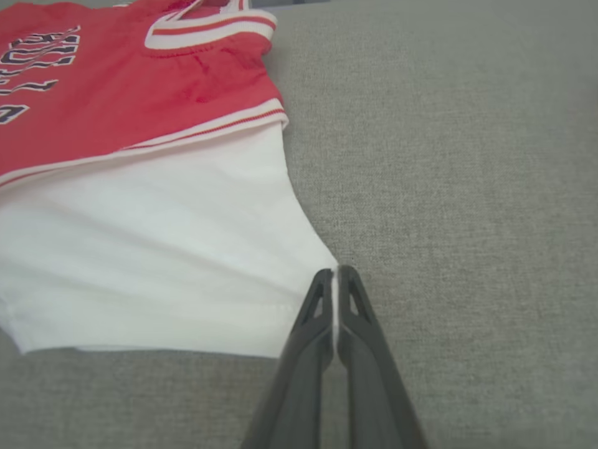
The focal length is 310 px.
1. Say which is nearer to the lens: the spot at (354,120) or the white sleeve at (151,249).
Closer: the white sleeve at (151,249)
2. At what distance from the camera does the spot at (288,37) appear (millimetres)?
I'd estimate 205mm.
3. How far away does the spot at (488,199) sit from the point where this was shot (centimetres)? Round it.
Maybe 13cm.
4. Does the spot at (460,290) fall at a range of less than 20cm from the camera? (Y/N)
Y
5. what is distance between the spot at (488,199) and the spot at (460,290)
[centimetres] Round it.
That's roughly 4cm.
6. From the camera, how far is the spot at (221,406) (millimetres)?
Roughly 105mm.
